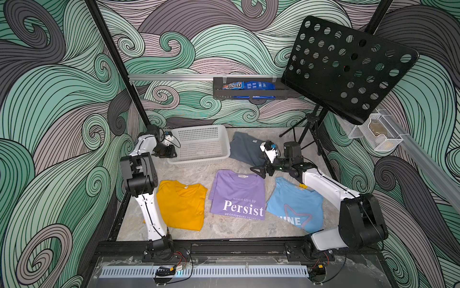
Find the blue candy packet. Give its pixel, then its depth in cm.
(255, 85), 93.6 cm
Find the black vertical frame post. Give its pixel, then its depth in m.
(103, 23), 0.765 m
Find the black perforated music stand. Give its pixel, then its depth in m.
(337, 67), 0.660 m
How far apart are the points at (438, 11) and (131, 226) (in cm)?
141.2
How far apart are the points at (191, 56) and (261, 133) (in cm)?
65.0
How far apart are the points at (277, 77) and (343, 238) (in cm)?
77.9
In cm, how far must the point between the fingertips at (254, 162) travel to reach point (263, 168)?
10.6
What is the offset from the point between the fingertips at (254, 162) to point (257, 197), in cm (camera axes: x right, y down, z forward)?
2.8, 18.7, 5.6
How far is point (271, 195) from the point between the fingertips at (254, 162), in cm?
21.5
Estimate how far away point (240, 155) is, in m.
1.051
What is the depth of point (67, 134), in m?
0.624
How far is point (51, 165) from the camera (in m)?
0.565
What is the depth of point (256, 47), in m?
0.868
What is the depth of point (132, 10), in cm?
74.9
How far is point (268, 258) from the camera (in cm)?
73.2
